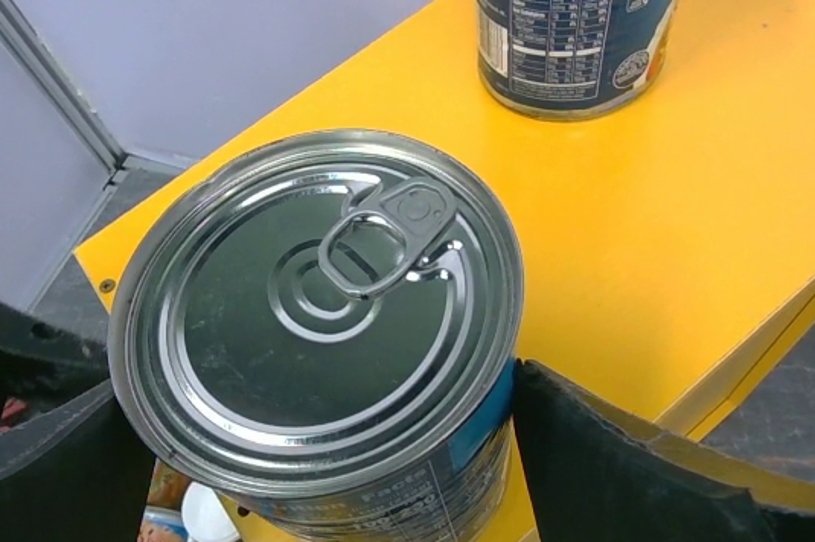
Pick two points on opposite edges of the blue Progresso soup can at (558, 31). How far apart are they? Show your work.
Actual size ≈ 7.6 cm
Edges: (479, 31), (667, 31)
Apparent size = 667 − 479 = 188 px
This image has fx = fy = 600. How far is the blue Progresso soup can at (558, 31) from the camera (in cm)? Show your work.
Depth = focal length × actual size ÷ apparent size = 600 × 7.6 ÷ 188 = 24.3 cm
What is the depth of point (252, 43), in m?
0.583
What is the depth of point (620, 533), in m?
0.089
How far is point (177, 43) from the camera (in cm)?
63.1
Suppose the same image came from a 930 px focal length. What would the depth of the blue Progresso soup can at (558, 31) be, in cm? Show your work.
Depth = focal length × actual size ÷ apparent size = 930 × 7.6 ÷ 188 = 37.6 cm
